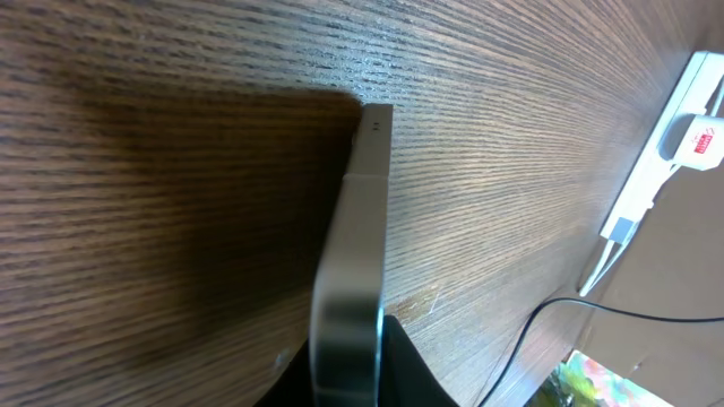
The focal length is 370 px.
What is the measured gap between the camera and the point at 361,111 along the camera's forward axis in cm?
9.3

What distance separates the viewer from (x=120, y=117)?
2.32 inches

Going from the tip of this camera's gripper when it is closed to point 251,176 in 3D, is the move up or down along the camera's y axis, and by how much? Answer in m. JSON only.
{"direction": "up", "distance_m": 0.040}

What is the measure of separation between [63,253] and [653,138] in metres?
0.470

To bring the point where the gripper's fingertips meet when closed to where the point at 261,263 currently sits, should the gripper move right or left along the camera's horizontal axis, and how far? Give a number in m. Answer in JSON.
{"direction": "left", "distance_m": 0.024}

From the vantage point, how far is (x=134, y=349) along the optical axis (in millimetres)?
78

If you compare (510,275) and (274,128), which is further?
(510,275)

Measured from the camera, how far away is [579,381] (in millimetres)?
2137

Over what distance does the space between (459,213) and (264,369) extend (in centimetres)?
9.5

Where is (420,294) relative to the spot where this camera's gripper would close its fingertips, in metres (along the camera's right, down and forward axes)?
(0.026, 0.006, 0.065)

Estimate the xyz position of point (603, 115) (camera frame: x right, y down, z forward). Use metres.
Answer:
(0.156, -0.057, 0.235)

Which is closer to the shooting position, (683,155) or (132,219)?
(132,219)

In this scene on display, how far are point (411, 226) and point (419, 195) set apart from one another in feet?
0.041

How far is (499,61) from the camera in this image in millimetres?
127

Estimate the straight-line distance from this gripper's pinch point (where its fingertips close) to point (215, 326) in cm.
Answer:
3.6

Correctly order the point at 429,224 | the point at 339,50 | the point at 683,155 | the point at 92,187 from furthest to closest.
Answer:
the point at 683,155 > the point at 429,224 > the point at 339,50 > the point at 92,187

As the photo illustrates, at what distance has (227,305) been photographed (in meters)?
0.090

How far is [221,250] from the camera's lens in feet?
0.269

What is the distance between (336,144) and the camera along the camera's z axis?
0.301ft

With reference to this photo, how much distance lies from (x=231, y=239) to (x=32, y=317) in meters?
0.036

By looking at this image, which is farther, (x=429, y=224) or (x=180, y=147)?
(x=429, y=224)

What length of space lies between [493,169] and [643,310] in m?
0.798

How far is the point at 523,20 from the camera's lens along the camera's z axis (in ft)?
0.416

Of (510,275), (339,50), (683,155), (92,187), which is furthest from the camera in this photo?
(683,155)

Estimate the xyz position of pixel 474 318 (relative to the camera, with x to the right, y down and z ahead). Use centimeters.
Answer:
(6.9, 7.1, 22.8)

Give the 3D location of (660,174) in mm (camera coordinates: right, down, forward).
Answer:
(308, -31, 377)

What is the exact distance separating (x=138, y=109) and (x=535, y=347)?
0.487 meters
